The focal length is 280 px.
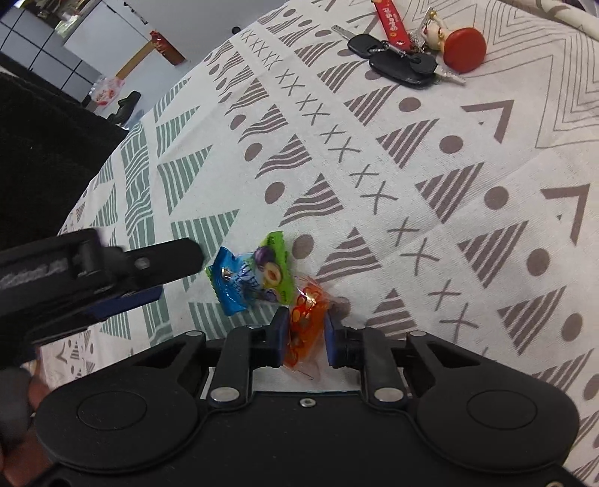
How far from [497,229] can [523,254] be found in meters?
0.023

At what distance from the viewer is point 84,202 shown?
0.376 m

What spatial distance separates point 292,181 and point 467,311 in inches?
5.78

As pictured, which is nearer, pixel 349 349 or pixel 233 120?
pixel 349 349

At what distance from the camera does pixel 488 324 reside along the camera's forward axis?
0.421 ft

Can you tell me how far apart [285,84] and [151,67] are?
2048 mm

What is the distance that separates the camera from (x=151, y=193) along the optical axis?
0.279 metres

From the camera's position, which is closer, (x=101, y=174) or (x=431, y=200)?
(x=431, y=200)

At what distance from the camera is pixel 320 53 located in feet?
0.731

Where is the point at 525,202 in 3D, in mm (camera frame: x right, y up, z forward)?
(133, 27, 131)

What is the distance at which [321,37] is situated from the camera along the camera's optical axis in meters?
0.228

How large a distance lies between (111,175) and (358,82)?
1.246 feet

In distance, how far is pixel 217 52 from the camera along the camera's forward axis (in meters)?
0.301

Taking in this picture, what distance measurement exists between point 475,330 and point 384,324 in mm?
54

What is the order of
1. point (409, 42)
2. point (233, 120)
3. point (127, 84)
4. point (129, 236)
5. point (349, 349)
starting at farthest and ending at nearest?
point (127, 84) → point (129, 236) → point (233, 120) → point (409, 42) → point (349, 349)

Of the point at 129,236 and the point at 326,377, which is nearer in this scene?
the point at 326,377

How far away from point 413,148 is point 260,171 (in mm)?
117

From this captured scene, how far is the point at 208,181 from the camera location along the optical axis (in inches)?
9.38

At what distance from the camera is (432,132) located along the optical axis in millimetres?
166

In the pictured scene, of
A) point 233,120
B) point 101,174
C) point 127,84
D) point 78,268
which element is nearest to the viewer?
point 78,268

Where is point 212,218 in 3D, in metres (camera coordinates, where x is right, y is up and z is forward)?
(-0.079, 0.024, 0.225)

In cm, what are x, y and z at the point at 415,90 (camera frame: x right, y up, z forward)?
(8.3, 12.0, 17.8)

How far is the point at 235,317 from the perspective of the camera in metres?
0.192
